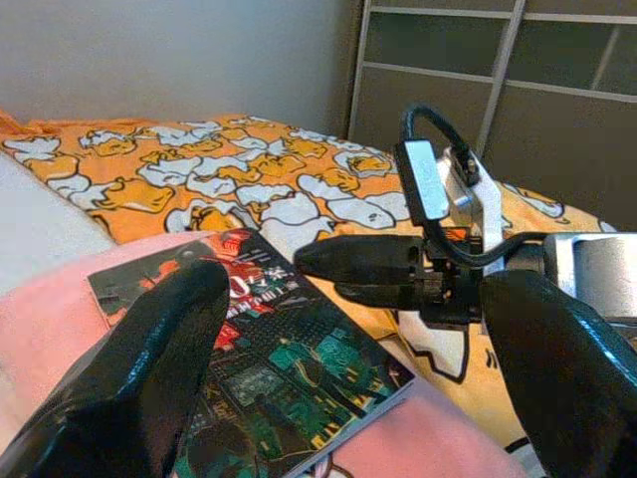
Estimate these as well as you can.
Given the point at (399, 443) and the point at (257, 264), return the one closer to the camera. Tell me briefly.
The point at (399, 443) is closer.
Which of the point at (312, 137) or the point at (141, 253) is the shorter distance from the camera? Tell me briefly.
Closer: the point at (141, 253)
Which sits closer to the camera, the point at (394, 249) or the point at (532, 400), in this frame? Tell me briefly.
the point at (532, 400)
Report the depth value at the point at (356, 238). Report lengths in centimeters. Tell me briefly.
That's 22.8 cm.
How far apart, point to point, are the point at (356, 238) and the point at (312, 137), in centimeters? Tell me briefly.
The distance is about 96.4 cm.
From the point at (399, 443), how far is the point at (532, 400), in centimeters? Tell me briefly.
That's roughly 18.3 cm.
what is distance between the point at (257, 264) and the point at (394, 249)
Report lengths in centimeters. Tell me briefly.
roughly 14.3 cm
